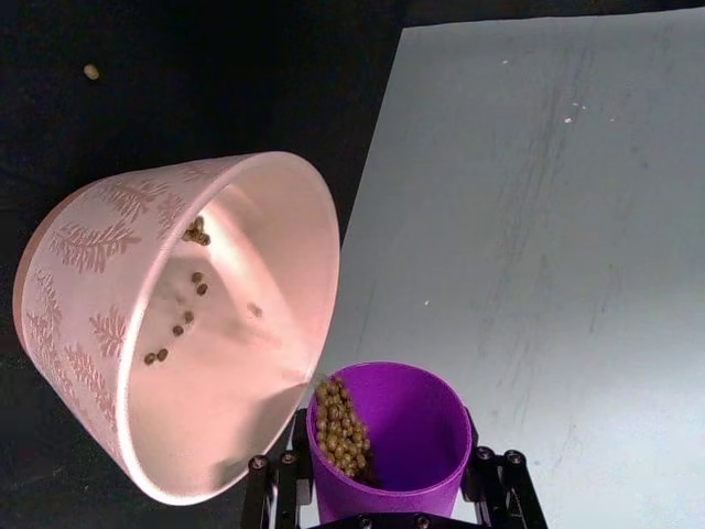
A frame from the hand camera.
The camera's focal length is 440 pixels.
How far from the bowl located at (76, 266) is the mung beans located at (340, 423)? 0.100 meters
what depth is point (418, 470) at 0.160 meters
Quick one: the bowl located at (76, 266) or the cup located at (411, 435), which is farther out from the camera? the cup
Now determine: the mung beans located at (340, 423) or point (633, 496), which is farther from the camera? point (633, 496)
